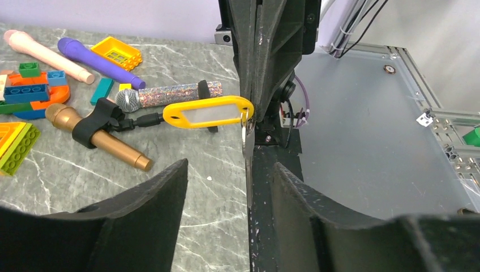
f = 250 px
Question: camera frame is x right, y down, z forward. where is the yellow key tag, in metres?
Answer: (-0.009, -0.014, 0.125)

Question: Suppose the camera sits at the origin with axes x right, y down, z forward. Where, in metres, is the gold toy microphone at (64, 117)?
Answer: (-0.336, -0.038, 0.464)

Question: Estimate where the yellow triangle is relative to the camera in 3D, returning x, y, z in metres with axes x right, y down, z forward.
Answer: (-0.412, -0.011, 0.443)

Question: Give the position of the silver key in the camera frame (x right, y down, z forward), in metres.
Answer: (0.004, -0.007, 0.131)

